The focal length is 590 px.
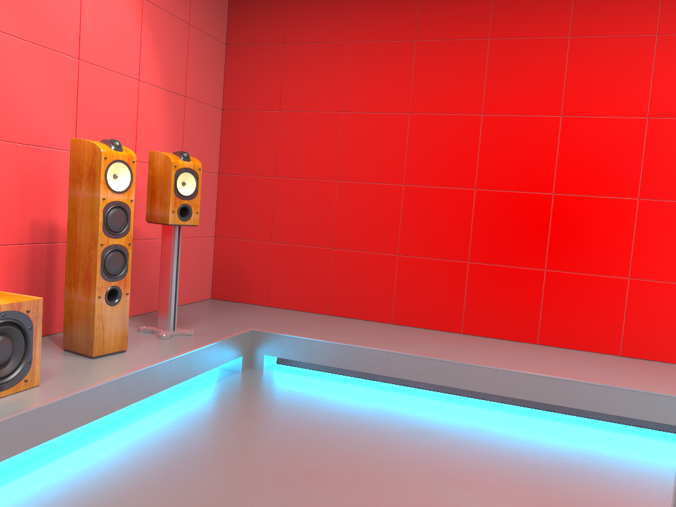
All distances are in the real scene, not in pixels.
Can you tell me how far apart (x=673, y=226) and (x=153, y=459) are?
3.22 m

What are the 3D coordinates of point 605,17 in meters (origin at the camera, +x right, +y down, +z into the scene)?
(1.67, -1.48, 3.66)

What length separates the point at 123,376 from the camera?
2.57m

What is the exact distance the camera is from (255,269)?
4.56m

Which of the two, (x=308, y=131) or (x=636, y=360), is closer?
(x=636, y=360)

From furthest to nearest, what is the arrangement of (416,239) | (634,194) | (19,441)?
1. (416,239)
2. (634,194)
3. (19,441)

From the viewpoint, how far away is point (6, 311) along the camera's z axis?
2.18 m

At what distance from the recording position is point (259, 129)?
4493mm

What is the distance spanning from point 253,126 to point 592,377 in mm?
2940

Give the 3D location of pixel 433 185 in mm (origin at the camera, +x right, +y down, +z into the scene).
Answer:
(663, -475, 4067)

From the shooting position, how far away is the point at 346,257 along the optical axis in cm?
431

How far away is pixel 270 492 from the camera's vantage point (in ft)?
7.05

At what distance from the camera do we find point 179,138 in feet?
13.5

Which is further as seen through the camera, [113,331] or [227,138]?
[227,138]

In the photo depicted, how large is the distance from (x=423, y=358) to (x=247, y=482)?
142 centimetres

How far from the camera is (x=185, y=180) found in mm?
3316

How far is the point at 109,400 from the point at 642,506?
2.19 m

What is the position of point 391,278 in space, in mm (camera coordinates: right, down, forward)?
(381, 178, 4202)

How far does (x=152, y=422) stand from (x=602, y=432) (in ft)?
7.42

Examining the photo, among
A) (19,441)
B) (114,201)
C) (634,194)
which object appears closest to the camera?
(19,441)

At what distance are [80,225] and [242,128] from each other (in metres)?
1.99

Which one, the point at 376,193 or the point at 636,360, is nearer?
the point at 636,360

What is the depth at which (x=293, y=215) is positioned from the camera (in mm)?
4431
